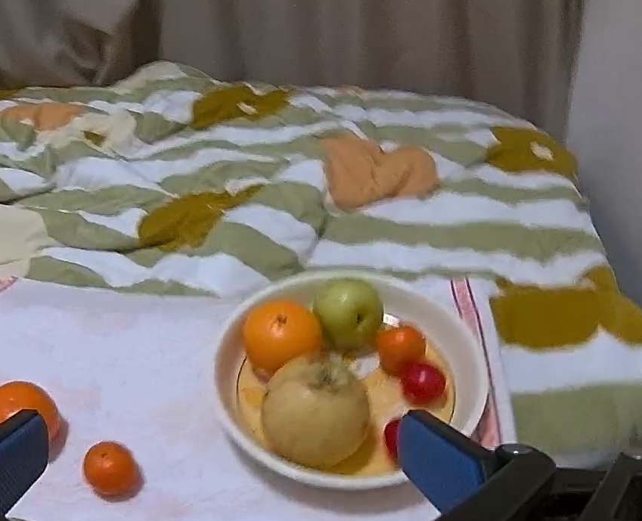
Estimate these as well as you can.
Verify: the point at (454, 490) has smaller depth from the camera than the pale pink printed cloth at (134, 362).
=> Yes
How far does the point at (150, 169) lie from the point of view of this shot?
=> 105.2 centimeters
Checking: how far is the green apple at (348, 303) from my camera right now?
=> 42.2 centimeters
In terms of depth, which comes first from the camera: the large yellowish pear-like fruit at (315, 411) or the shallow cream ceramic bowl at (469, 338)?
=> The large yellowish pear-like fruit
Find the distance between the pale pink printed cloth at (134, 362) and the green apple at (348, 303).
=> 17.6 centimeters
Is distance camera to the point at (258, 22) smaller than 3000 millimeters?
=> Yes
